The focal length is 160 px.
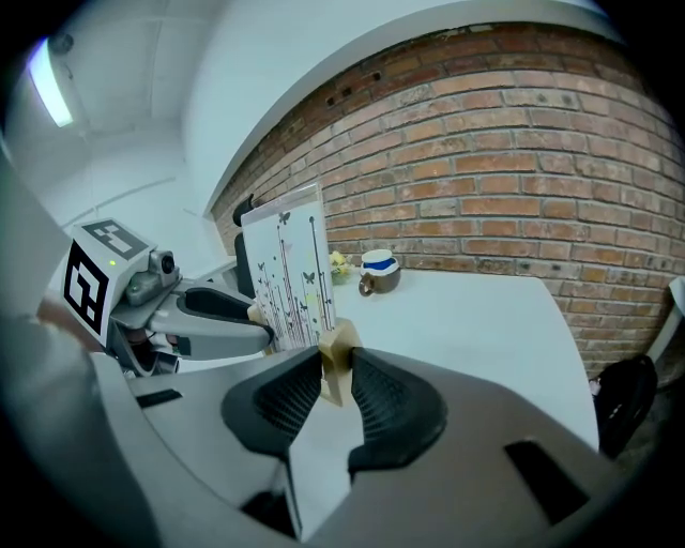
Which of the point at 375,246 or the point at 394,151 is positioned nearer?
the point at 394,151

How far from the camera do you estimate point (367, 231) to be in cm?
60.3

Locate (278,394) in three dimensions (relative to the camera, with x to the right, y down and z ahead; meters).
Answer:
(-0.029, 0.057, 0.062)

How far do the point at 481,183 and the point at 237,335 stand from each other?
0.567 metres

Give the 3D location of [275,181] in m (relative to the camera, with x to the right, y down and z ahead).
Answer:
(-0.368, -0.497, 0.790)

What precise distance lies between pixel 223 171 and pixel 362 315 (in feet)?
4.119

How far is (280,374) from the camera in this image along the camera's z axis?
6.8 cm

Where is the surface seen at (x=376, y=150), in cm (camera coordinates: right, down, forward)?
(10.9, -39.0, 44.5)

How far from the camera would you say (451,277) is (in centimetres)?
36.3

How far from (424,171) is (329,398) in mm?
544

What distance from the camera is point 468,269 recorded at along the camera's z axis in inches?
17.16

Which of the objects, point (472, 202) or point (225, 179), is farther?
point (225, 179)

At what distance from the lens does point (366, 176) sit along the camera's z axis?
0.506 meters

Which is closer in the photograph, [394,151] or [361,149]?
[394,151]

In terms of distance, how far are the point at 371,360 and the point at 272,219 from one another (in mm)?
111

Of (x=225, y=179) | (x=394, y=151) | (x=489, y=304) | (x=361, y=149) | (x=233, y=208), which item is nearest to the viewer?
(x=489, y=304)

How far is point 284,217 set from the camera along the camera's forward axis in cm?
10.0

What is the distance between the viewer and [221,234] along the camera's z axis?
1.920 meters

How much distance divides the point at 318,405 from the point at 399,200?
21.60 inches

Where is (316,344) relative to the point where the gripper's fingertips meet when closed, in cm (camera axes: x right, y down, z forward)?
(-1.2, -0.1, 0.3)

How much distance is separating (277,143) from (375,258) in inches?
31.00

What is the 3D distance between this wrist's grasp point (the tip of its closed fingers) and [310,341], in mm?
17

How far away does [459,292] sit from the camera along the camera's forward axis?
30.6cm

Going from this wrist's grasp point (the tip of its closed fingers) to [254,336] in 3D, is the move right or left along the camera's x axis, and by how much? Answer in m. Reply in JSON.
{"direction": "left", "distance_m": 0.060}

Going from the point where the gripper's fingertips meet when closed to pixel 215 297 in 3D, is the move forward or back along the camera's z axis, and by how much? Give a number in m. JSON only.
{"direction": "forward", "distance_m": 0.036}

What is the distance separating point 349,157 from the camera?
508 millimetres

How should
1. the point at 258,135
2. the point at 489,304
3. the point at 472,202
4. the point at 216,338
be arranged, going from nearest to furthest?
the point at 216,338 < the point at 489,304 < the point at 472,202 < the point at 258,135
